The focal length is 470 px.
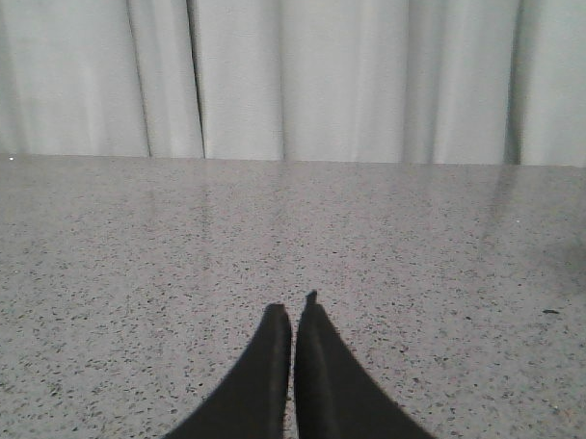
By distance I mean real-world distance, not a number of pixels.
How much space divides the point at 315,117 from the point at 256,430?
0.57m

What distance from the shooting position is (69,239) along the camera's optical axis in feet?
1.33

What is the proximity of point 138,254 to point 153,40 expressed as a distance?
0.30m

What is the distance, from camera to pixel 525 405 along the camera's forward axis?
23.3 centimetres

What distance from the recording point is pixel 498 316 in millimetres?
303

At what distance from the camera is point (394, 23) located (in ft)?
1.80

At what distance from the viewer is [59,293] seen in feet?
1.08

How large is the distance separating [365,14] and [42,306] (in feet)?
1.46

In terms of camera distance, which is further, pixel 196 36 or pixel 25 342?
pixel 196 36

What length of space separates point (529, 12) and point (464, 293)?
425 mm

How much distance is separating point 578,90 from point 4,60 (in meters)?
0.71

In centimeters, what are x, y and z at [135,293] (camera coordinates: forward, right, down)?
(32.7, -10.7, 5.0)

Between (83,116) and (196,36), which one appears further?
(83,116)

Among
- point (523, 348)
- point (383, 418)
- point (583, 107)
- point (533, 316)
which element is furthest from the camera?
point (583, 107)

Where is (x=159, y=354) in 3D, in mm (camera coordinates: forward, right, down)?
(268, -74, 75)

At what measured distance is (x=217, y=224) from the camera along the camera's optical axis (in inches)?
17.11

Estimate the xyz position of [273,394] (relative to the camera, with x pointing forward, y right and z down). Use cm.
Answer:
(7.6, -0.3, 2.7)

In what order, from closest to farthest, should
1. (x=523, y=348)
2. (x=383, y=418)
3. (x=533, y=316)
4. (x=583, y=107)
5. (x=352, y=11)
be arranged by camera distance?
(x=383, y=418) → (x=523, y=348) → (x=533, y=316) → (x=352, y=11) → (x=583, y=107)

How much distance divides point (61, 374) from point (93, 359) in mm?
17

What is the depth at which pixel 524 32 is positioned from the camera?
0.58 metres

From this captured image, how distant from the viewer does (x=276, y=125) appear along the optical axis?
0.61 m

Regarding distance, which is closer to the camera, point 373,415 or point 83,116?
point 373,415

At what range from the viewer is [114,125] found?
60.7 cm
